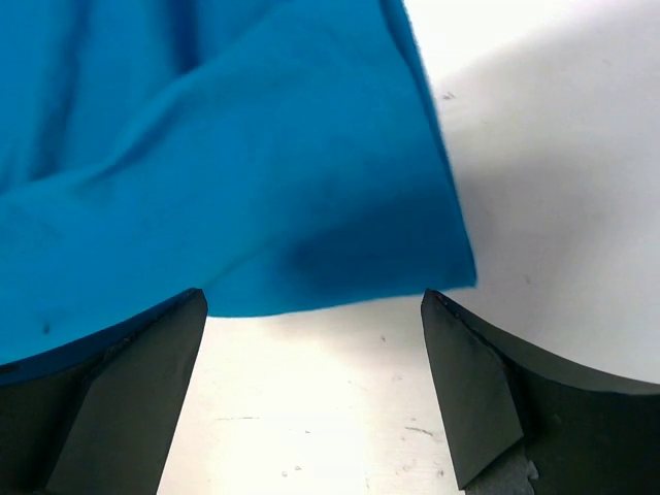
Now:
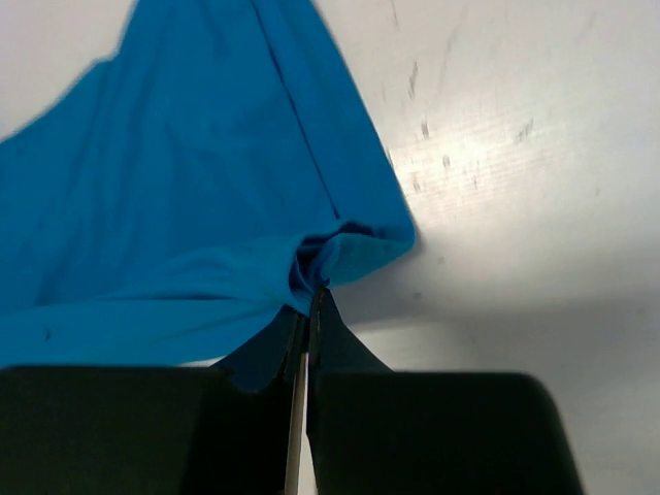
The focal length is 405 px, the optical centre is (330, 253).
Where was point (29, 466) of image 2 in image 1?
on the gripper
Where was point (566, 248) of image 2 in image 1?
[629, 60]
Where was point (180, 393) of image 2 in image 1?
on the gripper
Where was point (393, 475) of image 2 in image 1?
on the gripper
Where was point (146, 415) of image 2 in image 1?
on the gripper
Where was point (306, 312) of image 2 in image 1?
on the gripper
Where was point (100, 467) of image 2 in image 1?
on the gripper
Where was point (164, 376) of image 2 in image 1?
on the gripper
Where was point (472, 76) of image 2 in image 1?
out of view
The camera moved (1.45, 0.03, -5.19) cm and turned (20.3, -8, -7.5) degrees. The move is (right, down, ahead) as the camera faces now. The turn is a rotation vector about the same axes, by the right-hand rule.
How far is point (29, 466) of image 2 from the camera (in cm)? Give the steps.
Same point in image 1: it moves with the camera, so can't triangulate
Depth by eye ≈ 2.9 cm
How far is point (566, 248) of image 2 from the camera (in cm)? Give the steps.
Same point in image 1: (629, 60)
Lens distortion: small
With the camera's turn undone = (629, 60) rotated by (-20.3, 8, 7.5) degrees = (710, 248)
Parallax in x = 710 − 566 = 144 px
Pixels from centre = 710 − 330 = 380 px
Depth = (focal length × move right − pixels from centre × move ahead) / parallax = (405 × 1.45 − 380 × (-5.19)) / 144 = (587.25 − (-1972.2)) / 144 = 2559.45 / 144 = 17.8 cm
